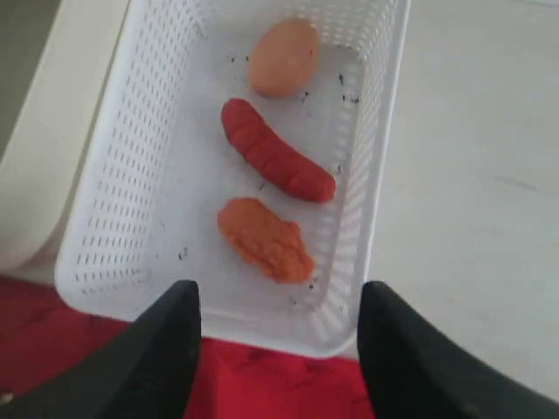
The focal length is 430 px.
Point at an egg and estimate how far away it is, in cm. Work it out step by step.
Location: (284, 57)
Edges: (285, 20), (285, 96)
Span in the image = 96 - 20 = 76 px
Actual span: about 5.0 cm
Distance = focal length * actual span / span in the image = 430 * 5.0 / 76 = 28.3 cm
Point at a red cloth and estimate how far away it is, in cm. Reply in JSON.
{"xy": [243, 381], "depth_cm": 26.6}
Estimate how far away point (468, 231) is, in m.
0.287
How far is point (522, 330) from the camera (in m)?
0.274
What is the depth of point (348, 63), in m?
0.308
